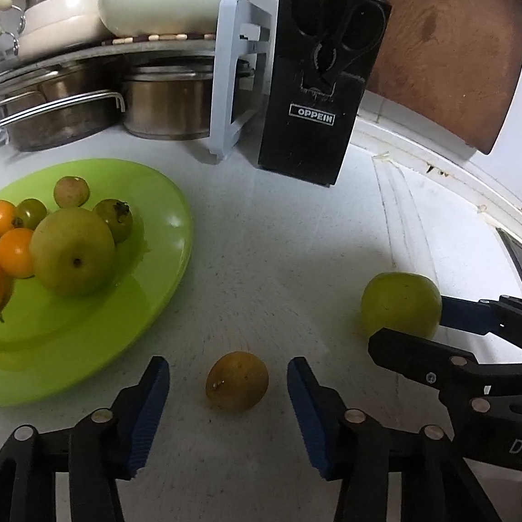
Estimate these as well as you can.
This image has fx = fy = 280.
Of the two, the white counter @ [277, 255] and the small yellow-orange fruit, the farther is the white counter.
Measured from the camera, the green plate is 6.7 inches away.
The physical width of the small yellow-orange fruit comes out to 1.0 inches.
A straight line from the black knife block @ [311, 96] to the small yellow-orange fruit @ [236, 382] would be 9.5 inches long.
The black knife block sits 7.8 inches from the camera.
